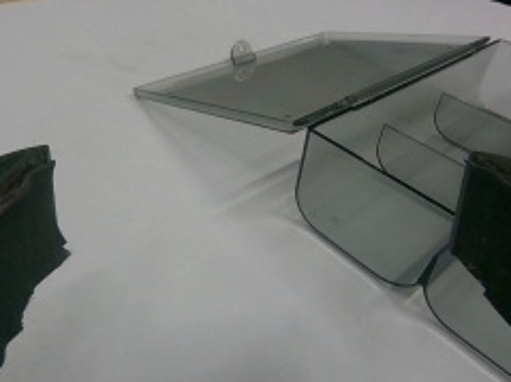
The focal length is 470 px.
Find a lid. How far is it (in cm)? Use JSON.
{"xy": [283, 86], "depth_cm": 29.5}
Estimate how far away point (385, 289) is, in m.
0.174
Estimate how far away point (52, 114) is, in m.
0.254
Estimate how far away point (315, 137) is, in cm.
17.4
